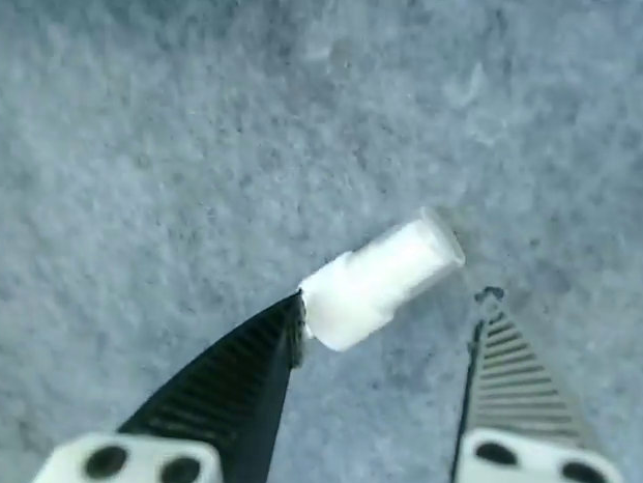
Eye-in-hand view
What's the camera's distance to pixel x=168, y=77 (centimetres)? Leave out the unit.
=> 12.0
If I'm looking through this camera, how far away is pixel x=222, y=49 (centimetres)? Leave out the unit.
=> 11.5
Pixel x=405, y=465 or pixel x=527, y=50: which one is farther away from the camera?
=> pixel x=405, y=465
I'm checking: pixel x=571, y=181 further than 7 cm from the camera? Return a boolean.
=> true
